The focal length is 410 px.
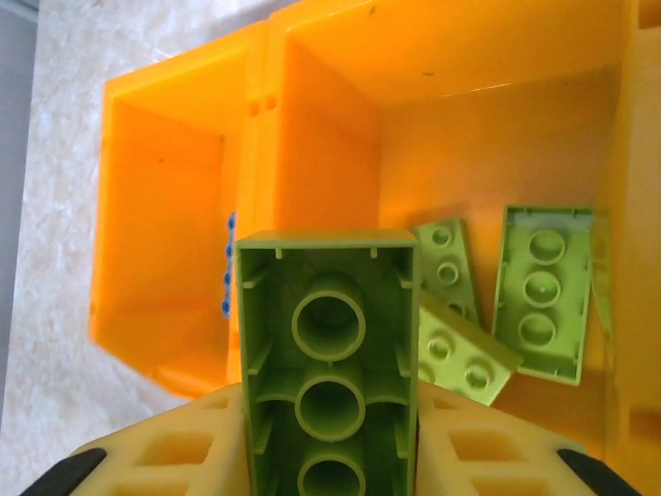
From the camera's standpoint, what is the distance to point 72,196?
408 millimetres

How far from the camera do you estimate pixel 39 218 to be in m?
0.450

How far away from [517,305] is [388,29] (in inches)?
4.50

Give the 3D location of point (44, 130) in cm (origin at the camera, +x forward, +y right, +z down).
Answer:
(45.5, -32.4, -13.8)

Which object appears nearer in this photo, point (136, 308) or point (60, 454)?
point (136, 308)

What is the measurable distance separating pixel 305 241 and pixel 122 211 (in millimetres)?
191

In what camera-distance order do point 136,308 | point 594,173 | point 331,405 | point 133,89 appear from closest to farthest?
point 331,405 < point 594,173 < point 133,89 < point 136,308

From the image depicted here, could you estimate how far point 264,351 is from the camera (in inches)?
3.12

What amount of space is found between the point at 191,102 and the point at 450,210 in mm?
147

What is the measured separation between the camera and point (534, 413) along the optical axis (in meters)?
0.162

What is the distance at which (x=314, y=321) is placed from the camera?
0.083 meters

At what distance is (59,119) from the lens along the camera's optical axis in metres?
0.436

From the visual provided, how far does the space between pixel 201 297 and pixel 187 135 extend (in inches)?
4.06

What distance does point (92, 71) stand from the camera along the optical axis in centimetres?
39.7

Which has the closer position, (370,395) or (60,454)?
(370,395)

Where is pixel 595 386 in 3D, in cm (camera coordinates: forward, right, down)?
(15.1, 10.0, 5.1)

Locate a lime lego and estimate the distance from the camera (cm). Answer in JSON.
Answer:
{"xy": [328, 362], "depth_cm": 7.7}

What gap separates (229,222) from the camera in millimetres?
238
